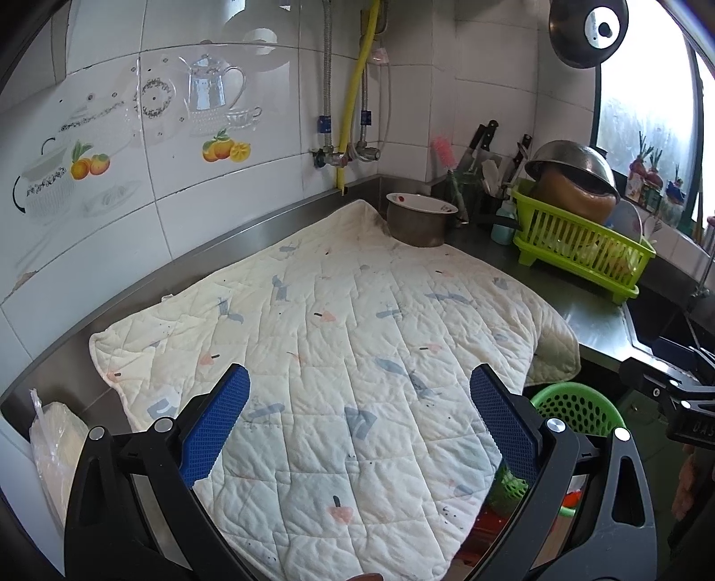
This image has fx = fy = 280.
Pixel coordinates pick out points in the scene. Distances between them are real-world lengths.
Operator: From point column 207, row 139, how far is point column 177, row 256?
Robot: Straight line: 20.4 centimeters.
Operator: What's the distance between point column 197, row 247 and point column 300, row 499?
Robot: Around 41.9 centimeters.
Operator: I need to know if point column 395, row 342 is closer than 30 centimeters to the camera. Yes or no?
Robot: no
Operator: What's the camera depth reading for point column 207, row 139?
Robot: Roughly 35.5 centimeters.
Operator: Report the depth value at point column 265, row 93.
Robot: 40.0 centimeters.
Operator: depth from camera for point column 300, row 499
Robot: 21.8 centimeters from the camera.
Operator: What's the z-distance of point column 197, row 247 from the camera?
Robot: 42.1 centimeters, roughly.
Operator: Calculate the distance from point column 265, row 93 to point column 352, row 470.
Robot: 60.5 centimeters
